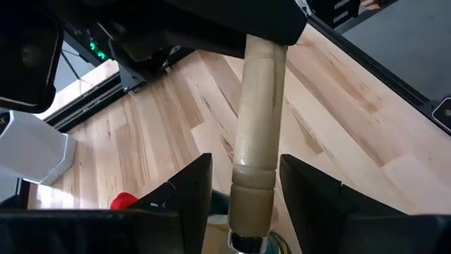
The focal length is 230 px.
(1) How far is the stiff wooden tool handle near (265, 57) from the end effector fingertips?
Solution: 5.2 centimetres
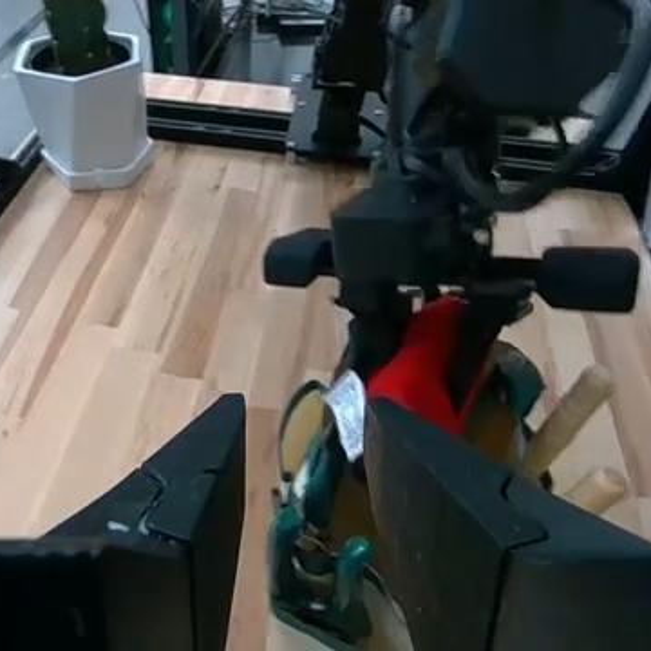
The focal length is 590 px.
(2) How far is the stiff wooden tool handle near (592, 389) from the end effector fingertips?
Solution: 24.2 centimetres
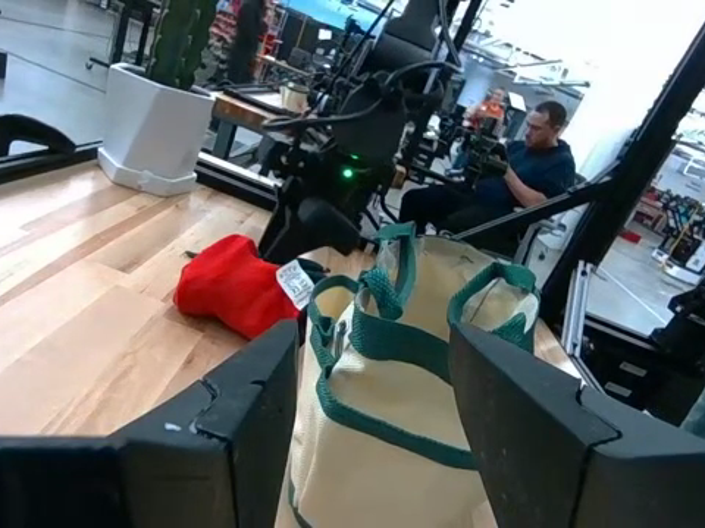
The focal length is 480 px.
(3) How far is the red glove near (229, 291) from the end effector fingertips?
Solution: 30.2 centimetres
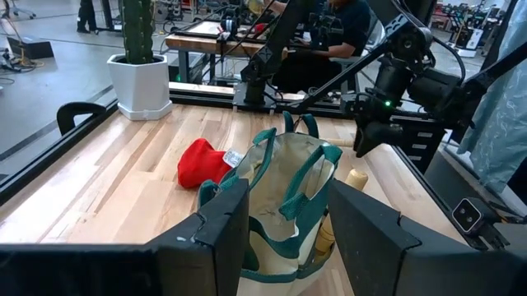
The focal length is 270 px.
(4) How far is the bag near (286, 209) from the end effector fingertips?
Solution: 13.2 centimetres
